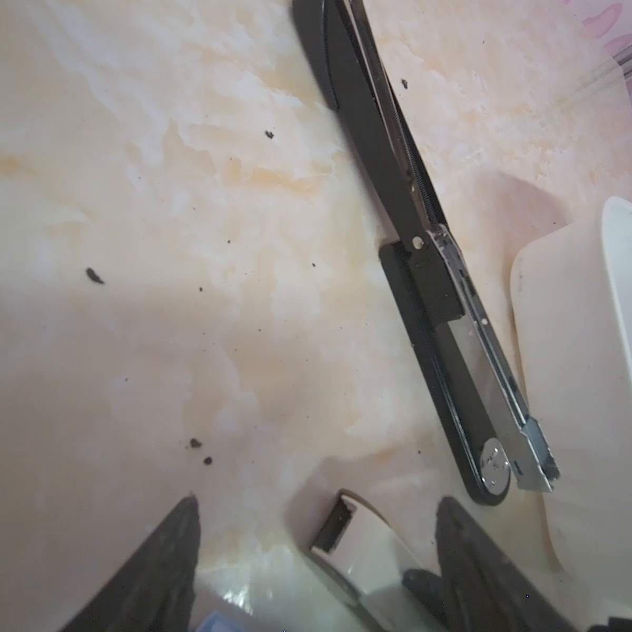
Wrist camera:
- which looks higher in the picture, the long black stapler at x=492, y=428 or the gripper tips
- The long black stapler at x=492, y=428
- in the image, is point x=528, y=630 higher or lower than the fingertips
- Lower
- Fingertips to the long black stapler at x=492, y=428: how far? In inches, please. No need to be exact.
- About 5 inches
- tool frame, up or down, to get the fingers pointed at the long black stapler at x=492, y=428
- Down
